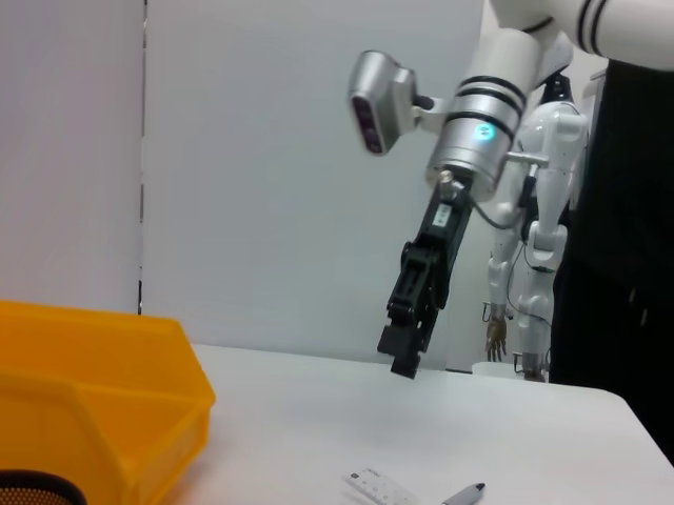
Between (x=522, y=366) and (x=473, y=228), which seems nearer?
(x=522, y=366)

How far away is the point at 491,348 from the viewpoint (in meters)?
2.435

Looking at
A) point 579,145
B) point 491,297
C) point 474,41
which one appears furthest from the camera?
point 491,297

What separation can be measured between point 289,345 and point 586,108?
58.31 inches

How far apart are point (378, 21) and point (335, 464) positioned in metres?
0.498

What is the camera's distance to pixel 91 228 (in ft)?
2.351

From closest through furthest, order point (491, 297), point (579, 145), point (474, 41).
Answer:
point (474, 41) < point (579, 145) < point (491, 297)

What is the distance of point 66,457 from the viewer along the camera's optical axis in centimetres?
39.0

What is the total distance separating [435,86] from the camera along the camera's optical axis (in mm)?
754

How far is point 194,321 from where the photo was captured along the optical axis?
83.9 centimetres

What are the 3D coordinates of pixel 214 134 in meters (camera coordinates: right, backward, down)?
(-0.143, -0.796, -0.150)

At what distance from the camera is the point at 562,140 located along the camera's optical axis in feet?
5.881

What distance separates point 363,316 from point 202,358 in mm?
205

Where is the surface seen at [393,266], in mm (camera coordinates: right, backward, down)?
(79, -795, 14)

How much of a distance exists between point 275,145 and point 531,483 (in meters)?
0.475

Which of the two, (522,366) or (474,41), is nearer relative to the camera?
(474,41)

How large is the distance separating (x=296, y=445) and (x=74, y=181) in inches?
14.13

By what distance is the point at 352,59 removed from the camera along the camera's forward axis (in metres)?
0.762

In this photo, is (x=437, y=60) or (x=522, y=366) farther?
(x=522, y=366)

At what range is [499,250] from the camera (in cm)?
227.4

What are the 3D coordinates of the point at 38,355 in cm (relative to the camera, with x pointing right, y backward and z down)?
(-23.7, -52.8, 8.2)

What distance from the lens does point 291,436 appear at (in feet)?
1.923

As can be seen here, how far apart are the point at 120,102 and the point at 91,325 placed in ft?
1.110
